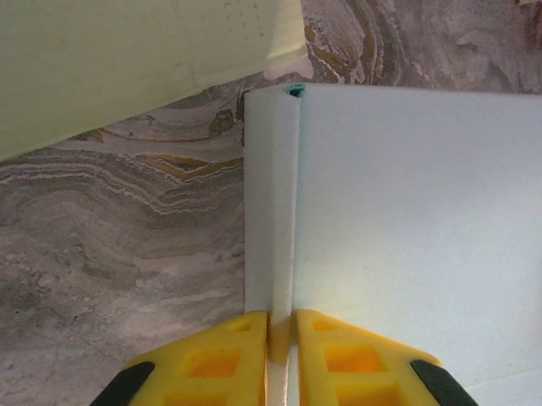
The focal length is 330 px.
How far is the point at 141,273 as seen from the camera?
0.10 m

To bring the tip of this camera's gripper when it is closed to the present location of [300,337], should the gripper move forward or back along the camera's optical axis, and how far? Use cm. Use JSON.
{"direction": "back", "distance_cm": 2.0}

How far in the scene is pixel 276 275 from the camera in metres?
0.09

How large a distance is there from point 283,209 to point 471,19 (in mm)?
163

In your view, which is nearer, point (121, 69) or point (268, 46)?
point (121, 69)

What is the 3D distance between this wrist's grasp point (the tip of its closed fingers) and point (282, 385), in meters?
0.02

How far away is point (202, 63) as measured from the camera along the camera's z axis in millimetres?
98

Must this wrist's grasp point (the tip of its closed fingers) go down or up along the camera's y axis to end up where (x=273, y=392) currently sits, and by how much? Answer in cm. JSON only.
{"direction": "down", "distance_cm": 1.7}

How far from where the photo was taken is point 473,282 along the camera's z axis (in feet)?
0.36

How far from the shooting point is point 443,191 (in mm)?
97

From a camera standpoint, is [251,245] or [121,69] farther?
[251,245]

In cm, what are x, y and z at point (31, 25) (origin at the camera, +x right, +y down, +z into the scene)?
(-5.4, -3.9, 7.3)

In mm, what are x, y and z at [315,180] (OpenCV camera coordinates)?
(10, -6, 84)

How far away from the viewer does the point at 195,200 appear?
107mm

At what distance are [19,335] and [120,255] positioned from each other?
0.104ft

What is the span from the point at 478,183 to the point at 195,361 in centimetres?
9.4

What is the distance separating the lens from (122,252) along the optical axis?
0.322 ft

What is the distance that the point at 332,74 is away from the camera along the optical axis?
0.416 ft

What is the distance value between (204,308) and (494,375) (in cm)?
11.6

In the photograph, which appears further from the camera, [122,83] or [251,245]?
[251,245]

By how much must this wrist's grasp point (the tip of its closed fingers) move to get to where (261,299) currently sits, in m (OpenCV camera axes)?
(-0.006, -0.006, 0.008)

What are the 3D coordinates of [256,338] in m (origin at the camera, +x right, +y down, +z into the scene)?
(-0.004, 0.030, 0.073)

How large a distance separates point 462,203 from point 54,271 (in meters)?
0.12

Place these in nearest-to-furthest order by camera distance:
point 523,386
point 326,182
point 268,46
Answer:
point 326,182 → point 268,46 → point 523,386

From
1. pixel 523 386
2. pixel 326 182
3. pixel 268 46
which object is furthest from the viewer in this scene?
pixel 523 386

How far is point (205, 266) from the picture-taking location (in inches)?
4.55

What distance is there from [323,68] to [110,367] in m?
0.13
